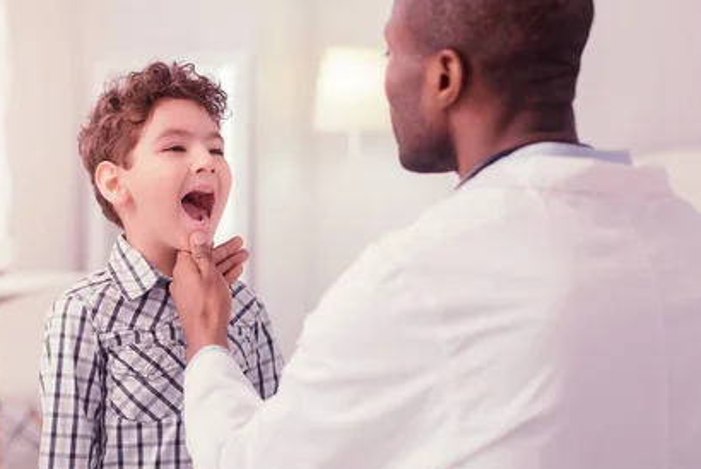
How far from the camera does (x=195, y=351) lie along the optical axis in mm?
1093

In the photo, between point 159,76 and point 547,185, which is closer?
point 547,185

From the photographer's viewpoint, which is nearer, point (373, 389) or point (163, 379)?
point (373, 389)

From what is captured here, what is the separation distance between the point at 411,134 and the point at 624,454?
1.03ft

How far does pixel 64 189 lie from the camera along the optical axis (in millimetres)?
5128

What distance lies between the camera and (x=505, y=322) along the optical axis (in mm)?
862

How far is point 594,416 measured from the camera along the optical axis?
0.87 metres

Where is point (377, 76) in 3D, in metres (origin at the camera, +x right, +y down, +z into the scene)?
(0.09, -0.53, 3.99)

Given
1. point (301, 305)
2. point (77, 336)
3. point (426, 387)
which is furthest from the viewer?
point (301, 305)

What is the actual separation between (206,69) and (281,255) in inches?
50.4

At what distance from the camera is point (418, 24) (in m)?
0.95

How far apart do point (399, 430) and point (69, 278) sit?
11.9ft

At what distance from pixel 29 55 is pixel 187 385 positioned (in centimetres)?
415

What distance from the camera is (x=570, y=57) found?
3.12 feet

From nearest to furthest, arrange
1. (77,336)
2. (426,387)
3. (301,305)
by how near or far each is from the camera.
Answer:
(426,387), (77,336), (301,305)

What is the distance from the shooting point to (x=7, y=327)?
3.90m

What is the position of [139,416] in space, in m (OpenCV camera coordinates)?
(-0.22, 0.19, 1.23)

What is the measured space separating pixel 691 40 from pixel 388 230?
3.95 feet

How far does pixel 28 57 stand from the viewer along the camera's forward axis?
4913 millimetres

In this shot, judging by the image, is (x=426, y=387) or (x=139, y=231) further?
(x=139, y=231)

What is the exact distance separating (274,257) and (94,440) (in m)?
2.46

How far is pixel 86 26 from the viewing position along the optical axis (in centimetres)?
511

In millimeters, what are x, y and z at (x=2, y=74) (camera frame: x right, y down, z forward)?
(-1348, -620, 4589)
